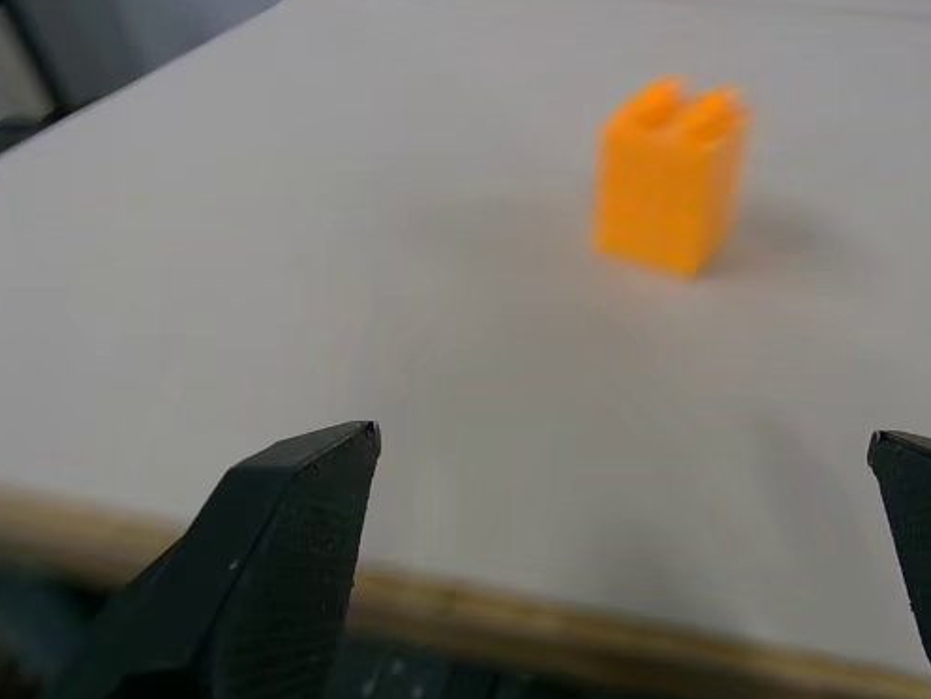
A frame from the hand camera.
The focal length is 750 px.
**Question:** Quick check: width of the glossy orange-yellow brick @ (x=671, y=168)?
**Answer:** 39 millimeters

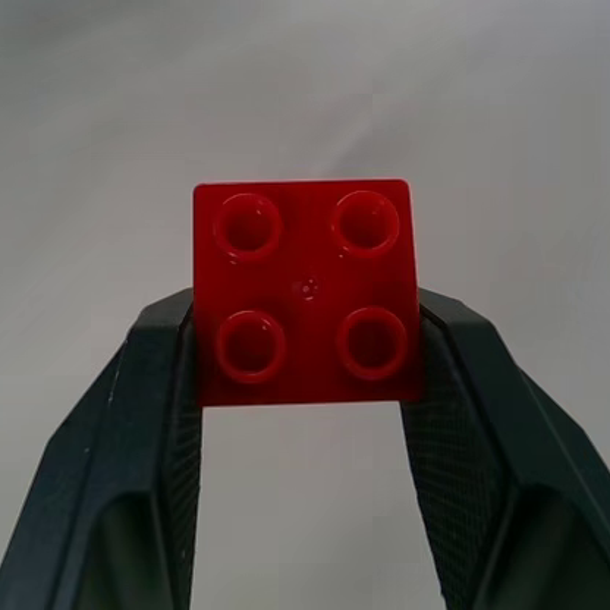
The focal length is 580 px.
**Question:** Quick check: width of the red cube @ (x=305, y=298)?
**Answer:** 32 millimeters

